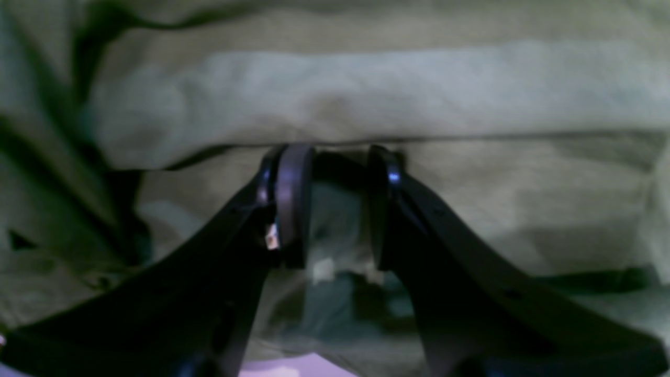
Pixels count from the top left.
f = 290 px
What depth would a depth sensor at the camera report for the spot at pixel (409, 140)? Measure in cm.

about 11.0 centimetres

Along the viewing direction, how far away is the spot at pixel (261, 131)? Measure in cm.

about 11.6 centimetres

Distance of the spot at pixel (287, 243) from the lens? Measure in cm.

about 8.9 centimetres

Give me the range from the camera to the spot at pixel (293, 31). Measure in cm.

about 11.1 centimetres

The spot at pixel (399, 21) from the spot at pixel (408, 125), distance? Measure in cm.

about 3.9 centimetres

